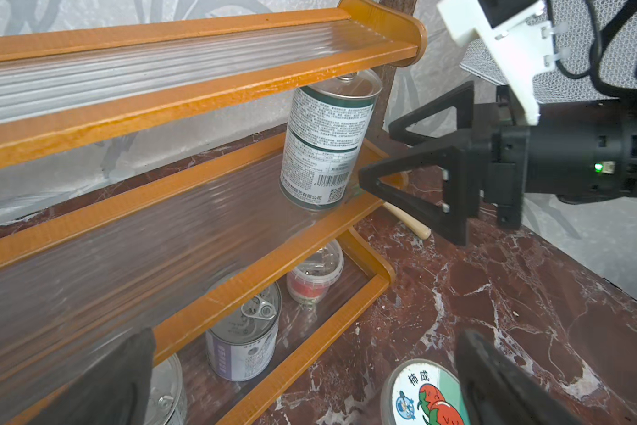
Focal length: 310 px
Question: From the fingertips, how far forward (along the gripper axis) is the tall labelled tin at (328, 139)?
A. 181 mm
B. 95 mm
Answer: A

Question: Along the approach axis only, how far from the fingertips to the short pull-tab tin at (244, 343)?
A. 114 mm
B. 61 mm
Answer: A

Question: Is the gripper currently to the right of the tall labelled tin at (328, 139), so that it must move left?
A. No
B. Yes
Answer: A

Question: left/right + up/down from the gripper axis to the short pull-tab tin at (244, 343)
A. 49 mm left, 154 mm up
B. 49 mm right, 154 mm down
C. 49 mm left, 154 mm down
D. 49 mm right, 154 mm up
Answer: C

